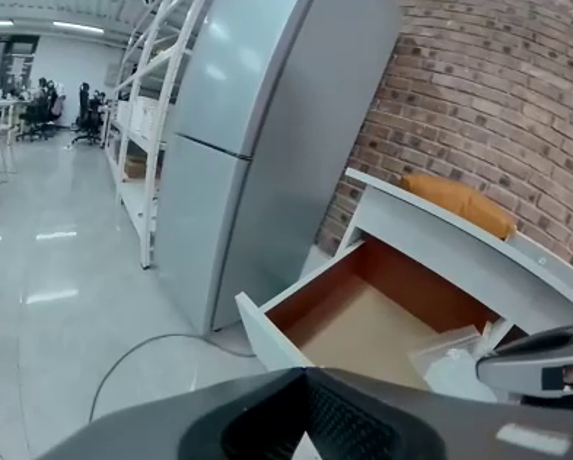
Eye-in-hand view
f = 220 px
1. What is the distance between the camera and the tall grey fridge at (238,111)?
approx. 52.4 cm
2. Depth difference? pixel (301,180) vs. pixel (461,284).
approx. 48.8 cm
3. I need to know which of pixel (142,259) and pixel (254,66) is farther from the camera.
pixel (142,259)
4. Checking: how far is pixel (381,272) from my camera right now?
approx. 43.0 cm
